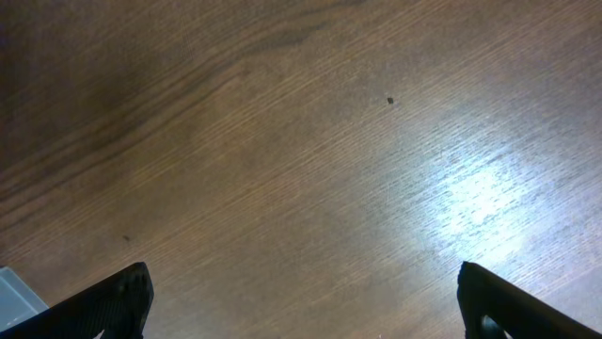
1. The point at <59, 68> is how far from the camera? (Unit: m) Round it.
Approximately 0.21 metres.
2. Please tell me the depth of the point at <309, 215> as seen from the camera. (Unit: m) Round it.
Approximately 0.24 metres.
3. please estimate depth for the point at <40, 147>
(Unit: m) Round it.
Approximately 0.21 metres.
